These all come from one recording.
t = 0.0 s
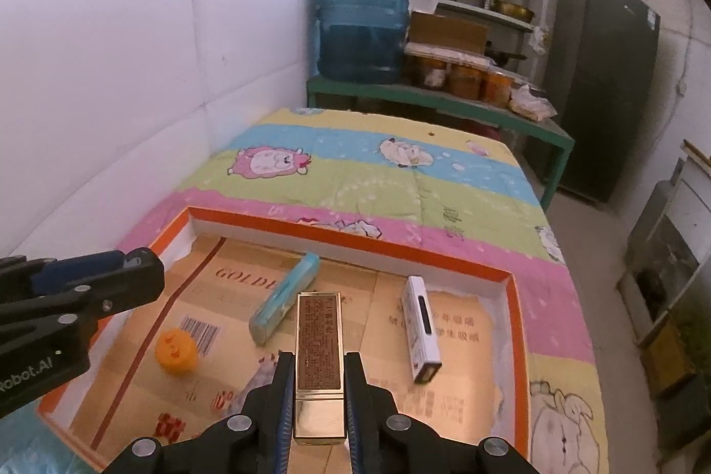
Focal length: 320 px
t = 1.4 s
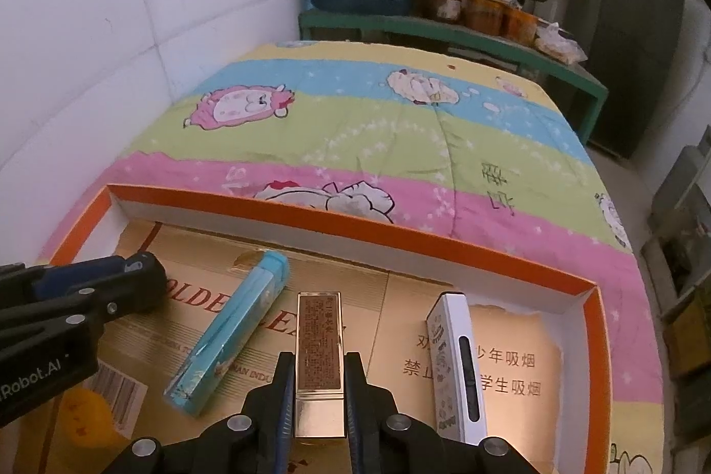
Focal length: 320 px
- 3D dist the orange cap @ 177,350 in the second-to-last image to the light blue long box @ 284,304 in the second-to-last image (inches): 3
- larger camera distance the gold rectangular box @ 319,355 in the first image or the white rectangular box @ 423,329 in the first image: white rectangular box
